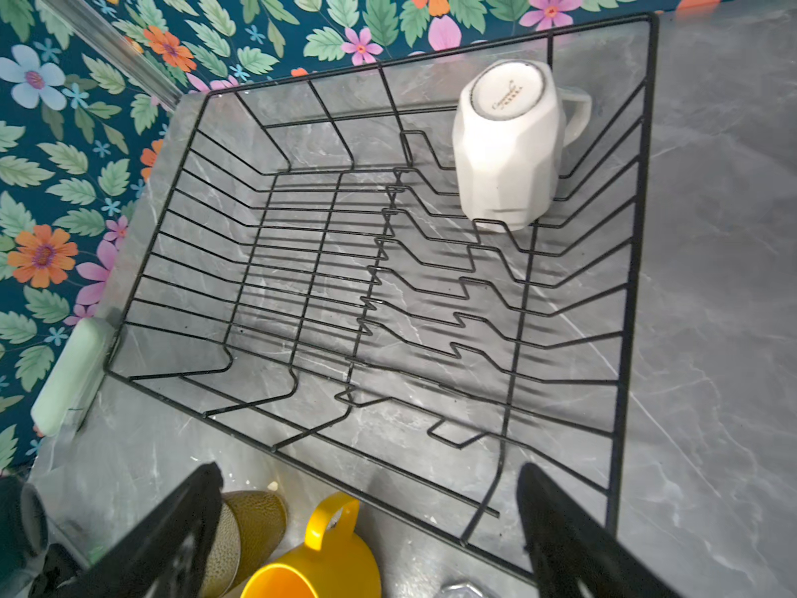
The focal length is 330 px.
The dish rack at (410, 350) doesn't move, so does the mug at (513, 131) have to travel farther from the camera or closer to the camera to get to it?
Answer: farther
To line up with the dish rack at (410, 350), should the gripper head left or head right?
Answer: right
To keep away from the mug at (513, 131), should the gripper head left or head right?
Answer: left
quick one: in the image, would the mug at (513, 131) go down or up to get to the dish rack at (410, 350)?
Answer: down
